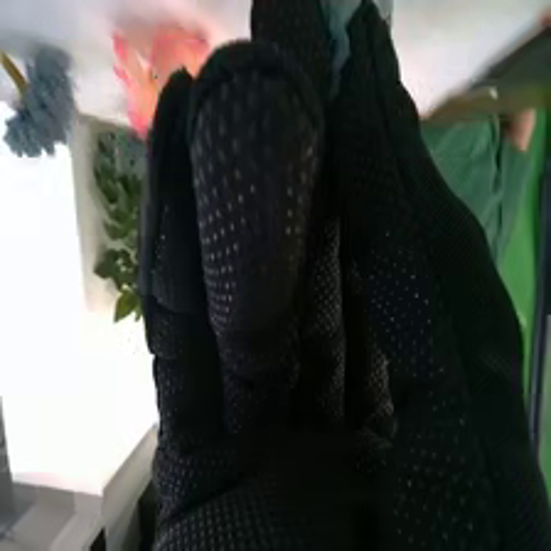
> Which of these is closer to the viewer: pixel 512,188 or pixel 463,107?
pixel 463,107
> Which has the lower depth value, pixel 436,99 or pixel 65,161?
pixel 436,99
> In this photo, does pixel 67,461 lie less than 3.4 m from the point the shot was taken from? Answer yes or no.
yes
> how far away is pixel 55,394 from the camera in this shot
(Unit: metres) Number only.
2.31
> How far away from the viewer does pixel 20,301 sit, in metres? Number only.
2.21
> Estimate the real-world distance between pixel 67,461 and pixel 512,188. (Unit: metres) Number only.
3.16
